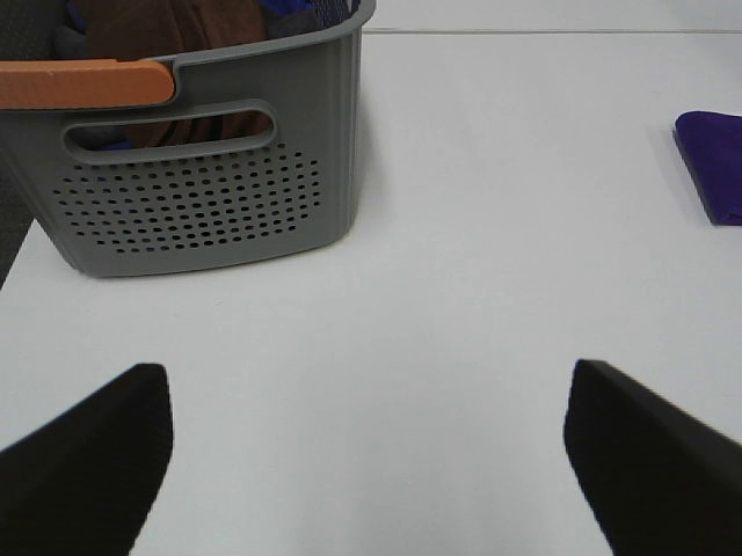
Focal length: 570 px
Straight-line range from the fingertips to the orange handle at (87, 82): 10 in.
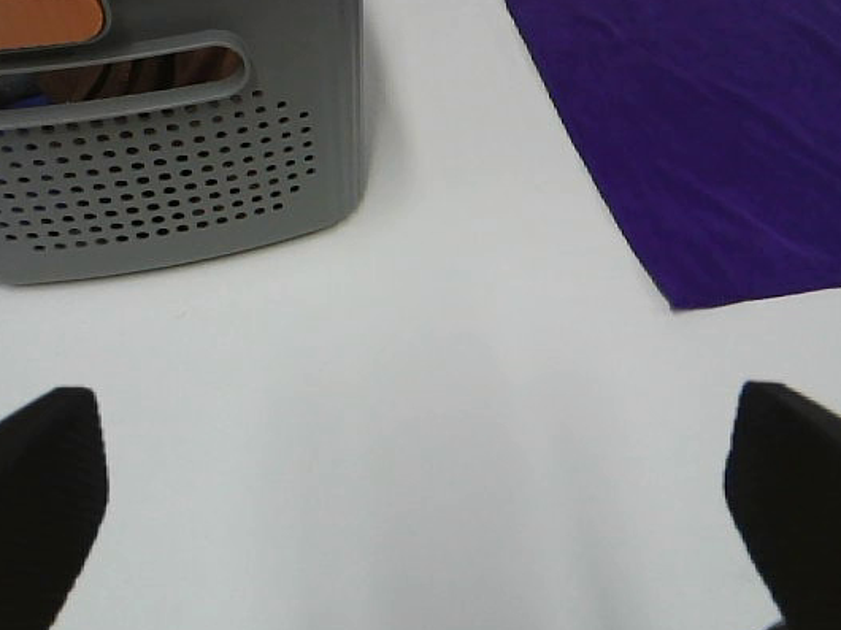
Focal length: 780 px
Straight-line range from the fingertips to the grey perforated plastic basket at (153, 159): 11 in.
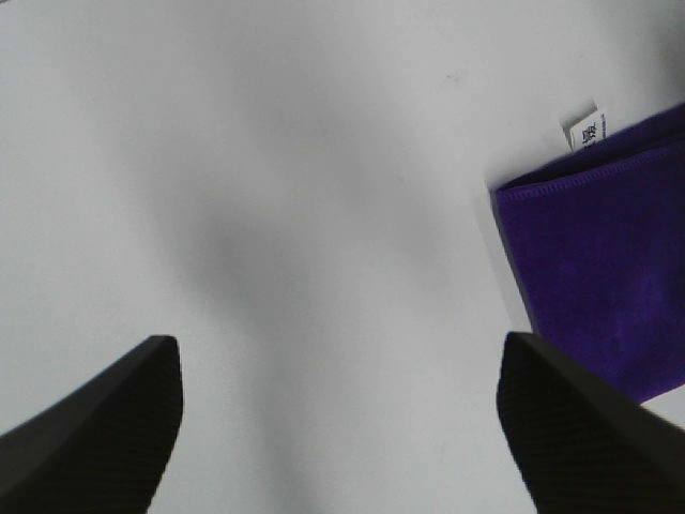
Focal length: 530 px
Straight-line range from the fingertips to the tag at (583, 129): 10 in.
